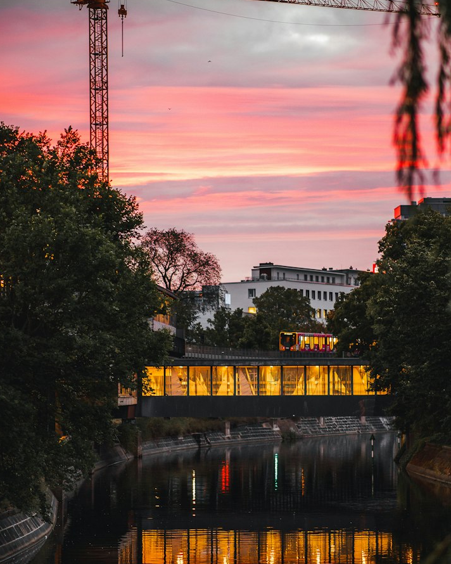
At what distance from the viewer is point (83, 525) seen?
54.4 meters

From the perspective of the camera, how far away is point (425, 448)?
7854 cm

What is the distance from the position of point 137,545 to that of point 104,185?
56.4 feet

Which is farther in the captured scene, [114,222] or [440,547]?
[114,222]

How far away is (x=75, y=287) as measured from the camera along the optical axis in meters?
42.6

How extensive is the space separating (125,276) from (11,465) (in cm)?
1111

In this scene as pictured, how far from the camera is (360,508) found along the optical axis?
197 ft

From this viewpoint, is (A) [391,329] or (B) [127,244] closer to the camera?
(B) [127,244]

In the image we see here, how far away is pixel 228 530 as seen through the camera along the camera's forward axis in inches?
2069

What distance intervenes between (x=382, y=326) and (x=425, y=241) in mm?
6731

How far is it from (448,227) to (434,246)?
13.1 ft

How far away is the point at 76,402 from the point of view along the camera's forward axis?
44.9 metres

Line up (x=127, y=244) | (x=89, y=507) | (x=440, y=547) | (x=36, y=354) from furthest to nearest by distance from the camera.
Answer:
(x=89, y=507) > (x=127, y=244) > (x=36, y=354) > (x=440, y=547)

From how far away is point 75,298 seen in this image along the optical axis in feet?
143

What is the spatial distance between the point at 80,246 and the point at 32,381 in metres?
5.46

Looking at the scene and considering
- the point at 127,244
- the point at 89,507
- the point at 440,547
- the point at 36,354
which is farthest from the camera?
the point at 89,507

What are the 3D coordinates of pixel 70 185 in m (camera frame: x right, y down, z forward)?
(-6.37, -3.98, 46.35)

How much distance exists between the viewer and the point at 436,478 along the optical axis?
70.9 m

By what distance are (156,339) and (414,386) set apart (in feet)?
57.0

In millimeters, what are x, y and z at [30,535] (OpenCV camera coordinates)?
(-7966, 10347, 46079)

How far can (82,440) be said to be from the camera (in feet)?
145

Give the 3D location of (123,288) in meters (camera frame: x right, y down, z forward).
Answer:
(-4.35, 0.26, 48.19)

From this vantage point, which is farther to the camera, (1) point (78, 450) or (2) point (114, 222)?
(2) point (114, 222)
